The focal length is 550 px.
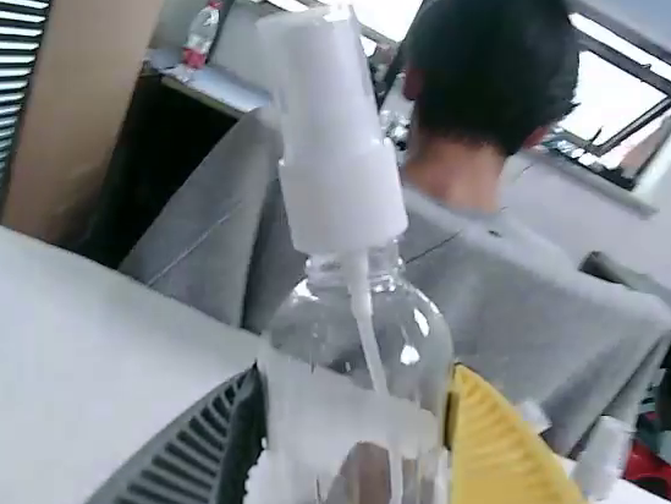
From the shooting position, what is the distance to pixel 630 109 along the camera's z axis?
85.79 inches

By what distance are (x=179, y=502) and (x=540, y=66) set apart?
0.52 meters

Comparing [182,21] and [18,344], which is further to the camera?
[182,21]

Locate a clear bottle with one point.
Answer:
(352, 339)

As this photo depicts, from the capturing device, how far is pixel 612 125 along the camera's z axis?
2200 millimetres

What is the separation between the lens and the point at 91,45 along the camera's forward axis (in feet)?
3.03

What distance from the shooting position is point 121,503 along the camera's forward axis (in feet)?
0.27

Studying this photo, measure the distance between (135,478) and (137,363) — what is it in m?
0.34

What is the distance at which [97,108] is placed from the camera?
103.4cm

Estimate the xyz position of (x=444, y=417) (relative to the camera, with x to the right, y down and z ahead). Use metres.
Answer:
(0.023, 0.035, 0.116)

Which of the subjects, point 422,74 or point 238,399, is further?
point 422,74

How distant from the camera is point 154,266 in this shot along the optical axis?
492mm

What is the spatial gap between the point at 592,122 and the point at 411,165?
1925mm

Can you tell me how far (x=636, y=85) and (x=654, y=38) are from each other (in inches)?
6.65

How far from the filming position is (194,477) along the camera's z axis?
89mm

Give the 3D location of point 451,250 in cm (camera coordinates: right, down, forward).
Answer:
(9.8, -0.1, 46.6)

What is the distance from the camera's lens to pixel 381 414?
0.352ft
